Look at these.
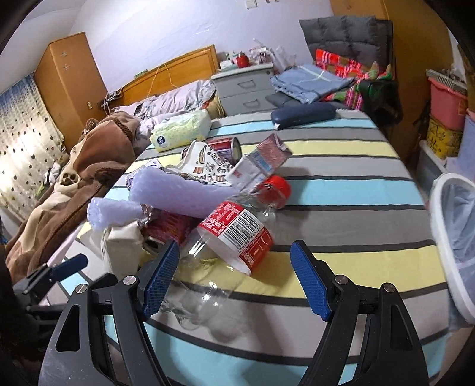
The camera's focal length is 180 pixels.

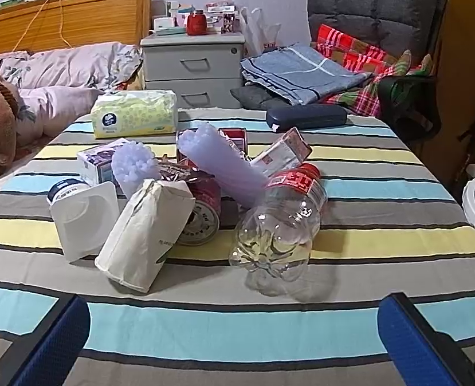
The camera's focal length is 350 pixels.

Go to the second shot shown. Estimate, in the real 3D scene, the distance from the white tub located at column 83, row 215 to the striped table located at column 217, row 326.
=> 14.3 centimetres
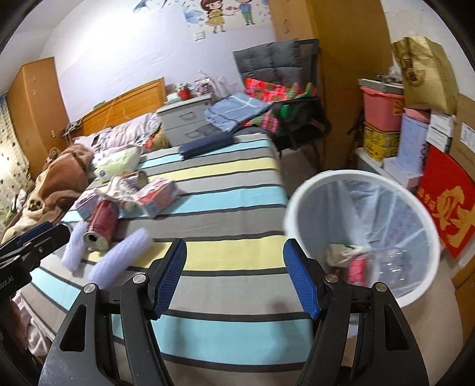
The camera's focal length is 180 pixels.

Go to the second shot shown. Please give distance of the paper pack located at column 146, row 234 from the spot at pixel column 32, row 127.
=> 67.7 centimetres
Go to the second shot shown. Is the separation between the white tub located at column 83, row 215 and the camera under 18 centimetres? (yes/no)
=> no
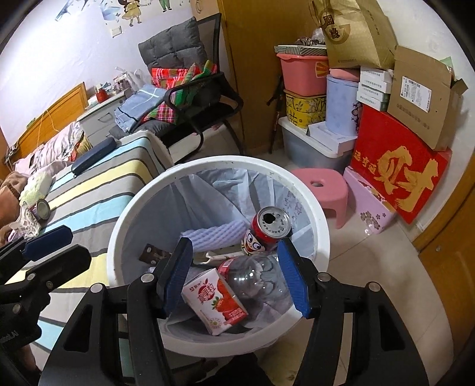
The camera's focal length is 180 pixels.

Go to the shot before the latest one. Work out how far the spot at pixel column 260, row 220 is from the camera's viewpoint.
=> 23.2 centimetres
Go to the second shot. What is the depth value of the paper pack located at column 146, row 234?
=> 24.4 centimetres
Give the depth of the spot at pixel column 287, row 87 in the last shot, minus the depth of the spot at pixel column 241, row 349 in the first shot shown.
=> 64.2 centimetres
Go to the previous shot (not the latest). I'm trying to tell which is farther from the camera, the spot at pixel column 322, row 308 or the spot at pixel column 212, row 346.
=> the spot at pixel column 212, row 346
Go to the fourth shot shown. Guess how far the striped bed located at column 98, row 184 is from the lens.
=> 28.1 centimetres
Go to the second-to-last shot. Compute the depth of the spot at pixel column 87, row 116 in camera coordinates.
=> 133.6 centimetres
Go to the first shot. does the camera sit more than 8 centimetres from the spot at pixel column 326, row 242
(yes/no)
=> yes
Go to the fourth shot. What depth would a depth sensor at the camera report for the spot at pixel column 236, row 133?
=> 94.2 centimetres
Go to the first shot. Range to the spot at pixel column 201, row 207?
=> 16.6 centimetres
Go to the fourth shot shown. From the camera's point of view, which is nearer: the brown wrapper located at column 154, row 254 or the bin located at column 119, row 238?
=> the bin
